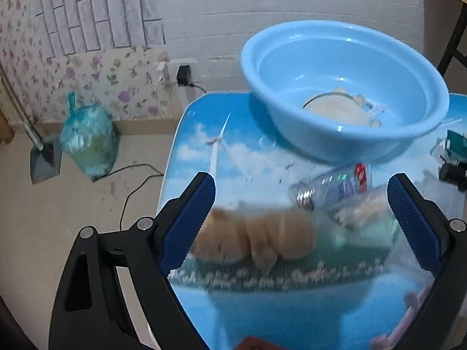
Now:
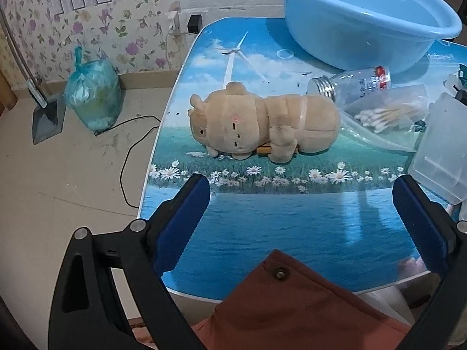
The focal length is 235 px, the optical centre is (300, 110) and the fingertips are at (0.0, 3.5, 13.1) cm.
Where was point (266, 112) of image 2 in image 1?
[247, 239]
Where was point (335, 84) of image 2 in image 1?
[314, 190]
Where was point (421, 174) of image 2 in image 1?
[396, 266]
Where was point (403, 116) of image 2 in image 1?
[382, 212]
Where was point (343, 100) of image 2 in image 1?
[322, 204]
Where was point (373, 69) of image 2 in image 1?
[352, 169]
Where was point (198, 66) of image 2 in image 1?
[184, 159]
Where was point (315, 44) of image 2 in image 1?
[297, 139]
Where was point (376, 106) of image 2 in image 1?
[355, 206]
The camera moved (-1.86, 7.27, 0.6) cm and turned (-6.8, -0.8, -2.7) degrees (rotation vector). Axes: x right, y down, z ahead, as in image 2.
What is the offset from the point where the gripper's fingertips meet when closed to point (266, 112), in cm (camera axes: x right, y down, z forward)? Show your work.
Match in image 1: (247, 239)
Lens distortion: too large to triangulate
Estimated depth ≈ 15.9 cm
Right of the camera = (x − centre x) × depth ÷ focal length = (266 − 300) × 15.9 ÷ 235 = -2.3 cm
Down from the camera = (y − centre y) × depth ÷ focal length = (112 − 110) × 15.9 ÷ 235 = 0.1 cm
From the fingertips = (right, down, depth) − fingertips = (-2.3, 0.1, 15.9) − (0.0, 3.5, 13.1) = (-2.3, -3.4, 2.8) cm
Between the fingers? no
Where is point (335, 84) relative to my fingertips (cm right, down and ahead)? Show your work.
Match in image 1: (314, 190)
Lens distortion: small
Corrected for the turn = (314, 190) rotated by (6.8, 0.8, 2.7) degrees = (314, 161)
Parallax in y = 161 − 84 = 77 px
Pixels from centre = 161 − 110 = 51 px
Depth = (focal length × move down − pixels from centre × move ahead) ÷ parallax = (235 × 7.27 − 51 × 0.6) ÷ 77 = (1708.45 − 30.6) ÷ 77 = 1677.85 ÷ 77 = 21.8 cm
Right of the camera = (x − centre x) × depth ÷ focal length = (335 − 300) × 21.8 ÷ 235 = 3.2 cm
Down from the camera = (y − centre y) × depth ÷ focal length = (84 − 110) × 21.8 ÷ 235 = -2.4 cm
From the fingertips = (right, down, depth) − fingertips = (3.2, -2.4, 21.8) − (0.0, 3.5, 13.1) = (3.2, -5.9, 8.7) cm
Between the fingers? no
